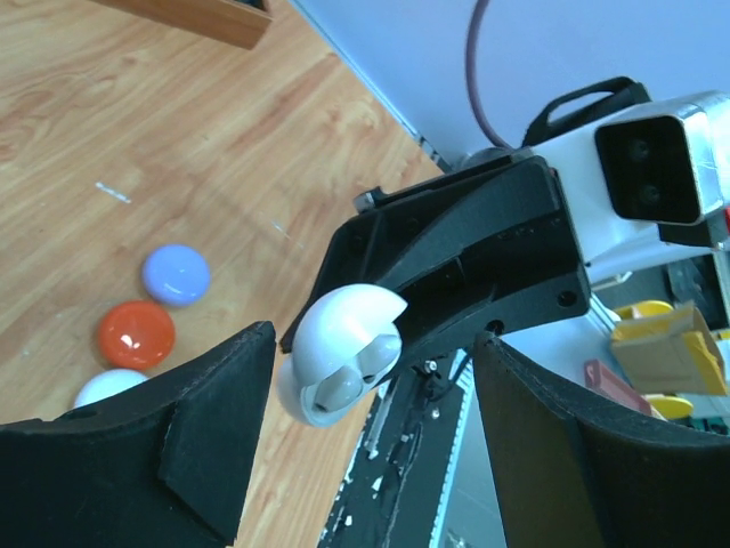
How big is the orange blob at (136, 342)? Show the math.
Physical span ≈ 4.6 cm
Edge pixels: (136, 301), (136, 369)
Span in the image = 369 - 301 = 68 px
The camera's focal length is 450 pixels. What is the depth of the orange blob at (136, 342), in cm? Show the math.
Distance = focal length × physical span / span in the image = 450 × 4.6 / 68 = 30.4 cm
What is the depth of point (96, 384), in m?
0.280
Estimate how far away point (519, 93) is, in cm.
65.0
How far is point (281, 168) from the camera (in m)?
0.467
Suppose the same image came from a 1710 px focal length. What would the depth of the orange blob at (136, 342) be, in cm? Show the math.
Distance = focal length × physical span / span in the image = 1710 × 4.6 / 68 = 115.7 cm
